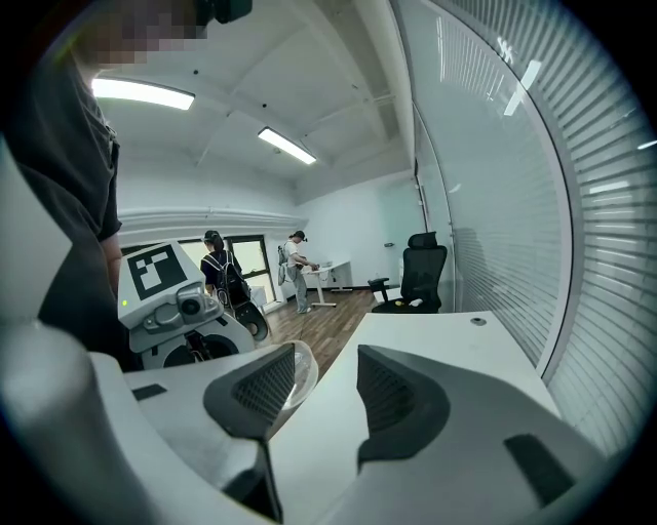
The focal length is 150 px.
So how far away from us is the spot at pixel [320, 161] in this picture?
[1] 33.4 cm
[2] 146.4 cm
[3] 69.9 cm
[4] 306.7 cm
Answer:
4
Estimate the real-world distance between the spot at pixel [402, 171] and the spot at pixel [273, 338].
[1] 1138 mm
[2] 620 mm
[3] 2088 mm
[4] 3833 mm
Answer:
4
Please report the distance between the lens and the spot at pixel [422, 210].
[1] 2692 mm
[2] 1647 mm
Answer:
1
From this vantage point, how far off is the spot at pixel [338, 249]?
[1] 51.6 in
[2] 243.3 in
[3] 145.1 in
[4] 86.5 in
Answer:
3
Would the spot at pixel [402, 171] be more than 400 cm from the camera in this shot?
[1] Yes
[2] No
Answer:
2
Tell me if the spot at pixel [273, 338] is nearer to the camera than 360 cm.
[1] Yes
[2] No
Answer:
1
